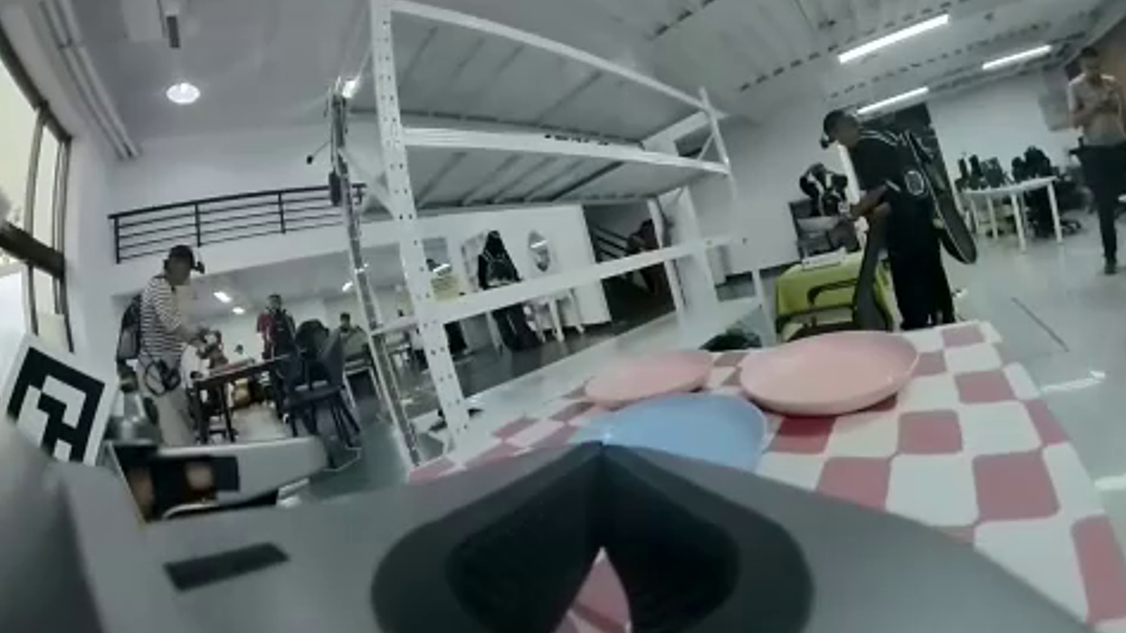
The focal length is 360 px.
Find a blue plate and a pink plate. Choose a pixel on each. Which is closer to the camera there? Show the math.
Blue plate: at (720, 429), depth ≈ 41.8 cm
Pink plate: at (653, 374), depth ≈ 72.5 cm
Compare the depths: 41.8 < 72.5
Answer: blue plate
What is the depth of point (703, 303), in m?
2.478
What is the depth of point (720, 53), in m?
3.228
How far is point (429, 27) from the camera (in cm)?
88.4
